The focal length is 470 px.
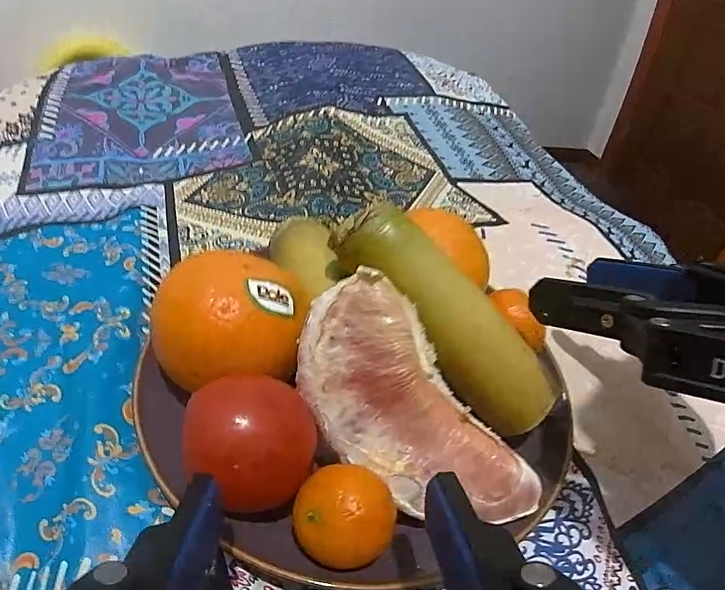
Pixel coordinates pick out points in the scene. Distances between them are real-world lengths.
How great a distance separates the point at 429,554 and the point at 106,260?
0.767 feet

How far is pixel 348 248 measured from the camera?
0.187m

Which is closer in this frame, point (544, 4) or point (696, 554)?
point (696, 554)

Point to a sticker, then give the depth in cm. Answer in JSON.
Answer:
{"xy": [271, 299], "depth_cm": 17.0}

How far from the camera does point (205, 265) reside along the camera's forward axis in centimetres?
17.3

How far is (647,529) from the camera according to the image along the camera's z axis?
0.590ft

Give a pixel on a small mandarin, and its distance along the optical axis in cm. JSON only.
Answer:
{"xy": [341, 517], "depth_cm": 12.6}

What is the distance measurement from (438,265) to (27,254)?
256mm

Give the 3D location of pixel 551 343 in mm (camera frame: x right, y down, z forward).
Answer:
(110, 25, 256)

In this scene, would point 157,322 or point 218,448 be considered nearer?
point 218,448

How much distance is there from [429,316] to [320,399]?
56 mm

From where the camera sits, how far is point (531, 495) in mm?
149

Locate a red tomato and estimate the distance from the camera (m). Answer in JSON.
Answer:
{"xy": [248, 441], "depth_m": 0.133}

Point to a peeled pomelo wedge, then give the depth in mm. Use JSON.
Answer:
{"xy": [401, 406], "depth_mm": 153}

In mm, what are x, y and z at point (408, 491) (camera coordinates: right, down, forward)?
(16, 66, 148)

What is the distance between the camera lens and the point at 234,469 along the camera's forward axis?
0.131 meters

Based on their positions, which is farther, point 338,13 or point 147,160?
point 338,13

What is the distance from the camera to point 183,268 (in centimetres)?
17.4

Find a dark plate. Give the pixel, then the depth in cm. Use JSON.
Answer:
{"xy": [265, 555], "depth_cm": 13.1}

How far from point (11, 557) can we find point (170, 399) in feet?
0.315

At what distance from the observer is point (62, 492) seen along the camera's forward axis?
0.141m

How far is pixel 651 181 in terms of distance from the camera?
1.739 m
